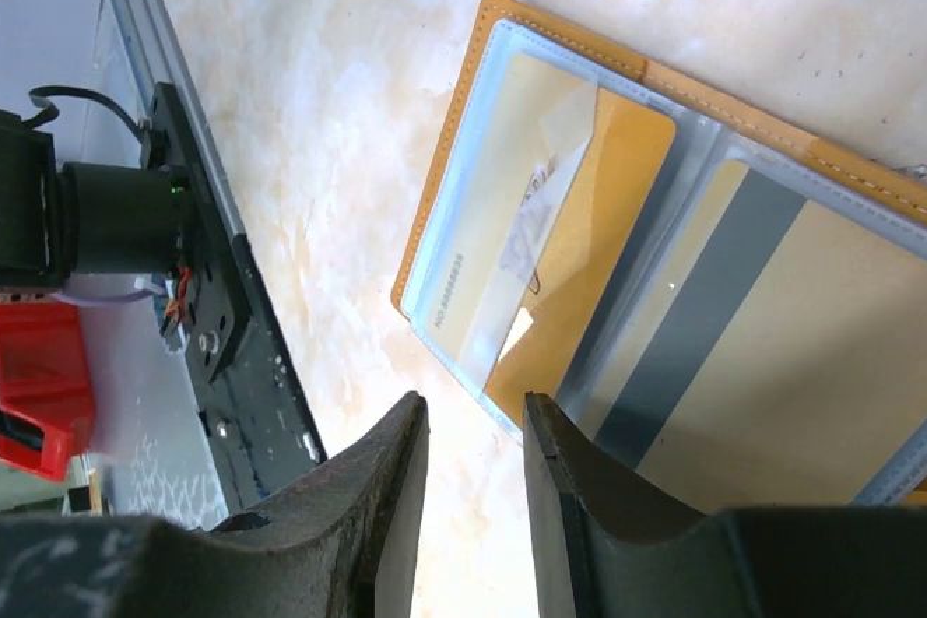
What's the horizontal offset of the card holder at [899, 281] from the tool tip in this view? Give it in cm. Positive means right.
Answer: +6.8
